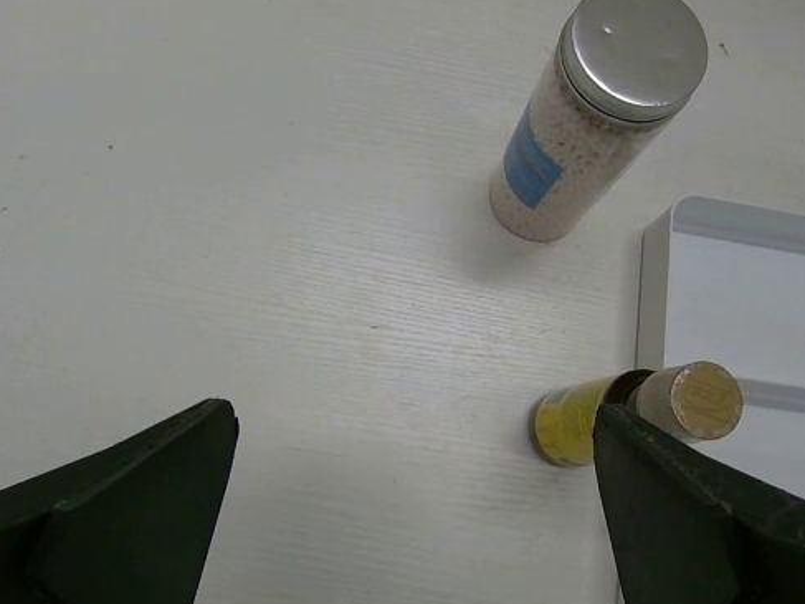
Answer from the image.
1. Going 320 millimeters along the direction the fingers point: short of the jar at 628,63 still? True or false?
False
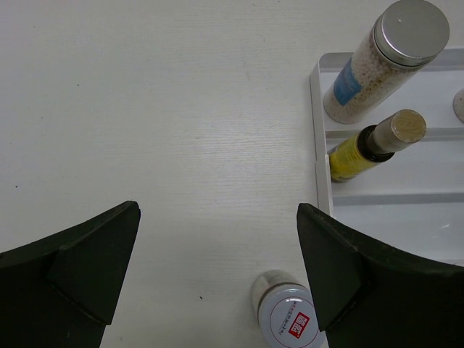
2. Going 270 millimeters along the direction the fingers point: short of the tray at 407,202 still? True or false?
False
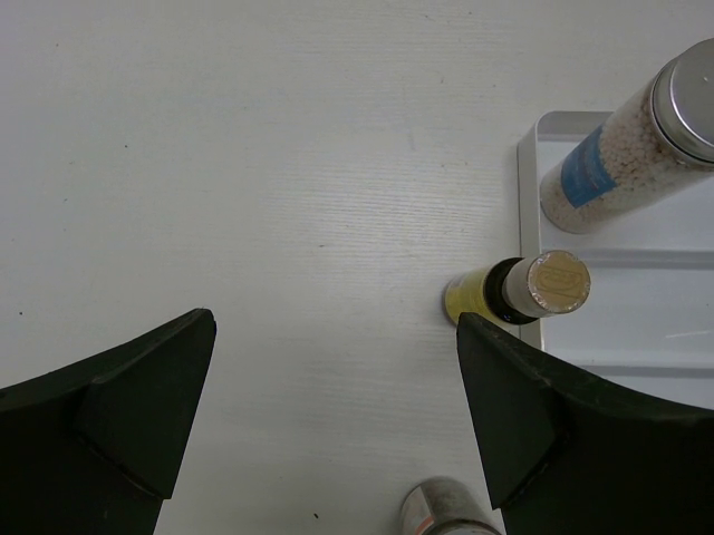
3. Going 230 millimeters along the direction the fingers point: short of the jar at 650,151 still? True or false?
False
